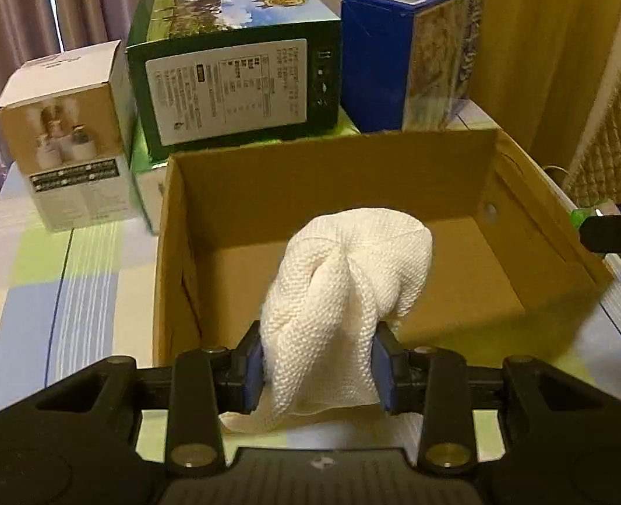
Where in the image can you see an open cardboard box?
[334, 170]

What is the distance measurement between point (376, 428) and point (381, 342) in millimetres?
254

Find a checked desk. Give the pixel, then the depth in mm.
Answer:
(42, 287), 429 mm

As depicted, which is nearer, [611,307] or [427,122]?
[611,307]

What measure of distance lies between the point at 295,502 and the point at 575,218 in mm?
210

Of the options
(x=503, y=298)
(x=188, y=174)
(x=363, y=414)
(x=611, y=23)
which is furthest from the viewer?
(x=611, y=23)

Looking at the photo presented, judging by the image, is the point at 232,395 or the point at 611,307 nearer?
the point at 232,395

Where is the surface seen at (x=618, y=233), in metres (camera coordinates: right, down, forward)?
(0.151, -0.007, 0.174)

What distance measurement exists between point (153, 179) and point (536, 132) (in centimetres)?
87.2

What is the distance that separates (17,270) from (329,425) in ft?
1.308

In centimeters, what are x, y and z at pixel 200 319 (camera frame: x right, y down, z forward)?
(-10.2, 6.3, 39.2)

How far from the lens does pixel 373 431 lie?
0.342 metres

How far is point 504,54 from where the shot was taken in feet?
2.338

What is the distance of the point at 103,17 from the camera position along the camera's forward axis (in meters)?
1.128

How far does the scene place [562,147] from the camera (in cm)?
97.8

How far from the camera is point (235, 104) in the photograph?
1.323 ft

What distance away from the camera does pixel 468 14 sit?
52.9cm

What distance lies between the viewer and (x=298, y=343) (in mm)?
127

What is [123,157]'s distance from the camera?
1.448 ft
